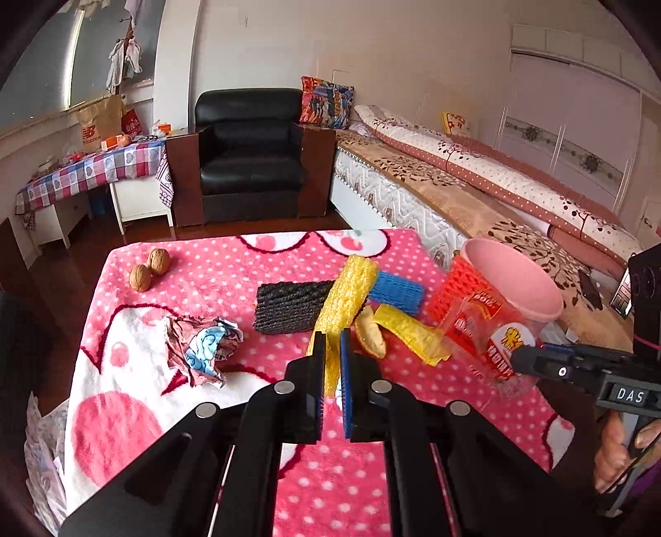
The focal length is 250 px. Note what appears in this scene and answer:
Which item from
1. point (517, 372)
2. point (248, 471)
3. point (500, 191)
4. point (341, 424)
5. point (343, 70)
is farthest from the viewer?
point (343, 70)

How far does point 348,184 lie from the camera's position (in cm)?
125.9

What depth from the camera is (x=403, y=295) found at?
1.043 feet

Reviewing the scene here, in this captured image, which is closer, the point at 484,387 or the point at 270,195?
the point at 484,387

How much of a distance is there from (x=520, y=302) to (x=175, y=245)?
0.65 metres

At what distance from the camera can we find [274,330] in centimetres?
24.0

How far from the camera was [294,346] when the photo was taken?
24.9cm

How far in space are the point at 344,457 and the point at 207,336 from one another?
151 mm

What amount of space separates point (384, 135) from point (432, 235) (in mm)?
850

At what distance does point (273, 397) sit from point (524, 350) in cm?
15.2

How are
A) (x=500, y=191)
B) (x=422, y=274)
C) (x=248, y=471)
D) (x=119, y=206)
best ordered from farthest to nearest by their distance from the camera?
1. (x=119, y=206)
2. (x=500, y=191)
3. (x=422, y=274)
4. (x=248, y=471)

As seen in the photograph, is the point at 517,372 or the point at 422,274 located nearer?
the point at 517,372

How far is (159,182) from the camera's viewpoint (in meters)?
1.07

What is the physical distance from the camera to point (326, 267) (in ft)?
1.17

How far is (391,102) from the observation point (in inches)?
67.37

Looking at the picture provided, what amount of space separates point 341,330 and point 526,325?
13.0cm

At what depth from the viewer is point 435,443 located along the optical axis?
6.2 cm

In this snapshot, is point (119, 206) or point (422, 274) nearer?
point (422, 274)

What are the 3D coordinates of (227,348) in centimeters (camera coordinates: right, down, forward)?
(-9.7, 7.1, 21.5)

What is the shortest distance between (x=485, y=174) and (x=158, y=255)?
3.183 feet

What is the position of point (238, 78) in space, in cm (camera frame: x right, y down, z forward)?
(-67.9, -140.5, 135.8)

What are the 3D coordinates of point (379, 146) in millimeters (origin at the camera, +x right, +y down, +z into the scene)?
(254, -660, 1211)

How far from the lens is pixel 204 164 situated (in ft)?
3.73
